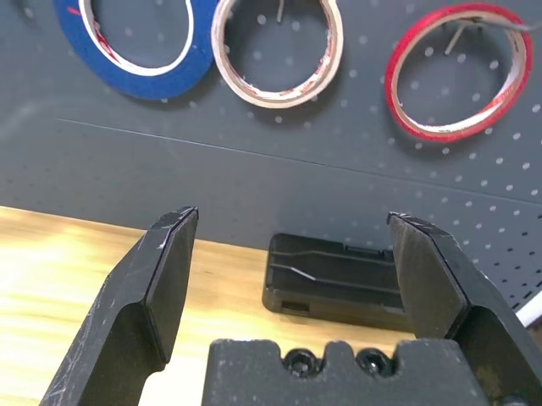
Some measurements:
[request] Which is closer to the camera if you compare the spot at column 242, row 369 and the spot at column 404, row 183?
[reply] the spot at column 242, row 369
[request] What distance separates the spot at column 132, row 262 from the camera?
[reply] 8.6 centimetres
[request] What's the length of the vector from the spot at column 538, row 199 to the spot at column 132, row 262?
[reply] 37.1 centimetres
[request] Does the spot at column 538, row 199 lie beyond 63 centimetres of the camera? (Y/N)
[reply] N
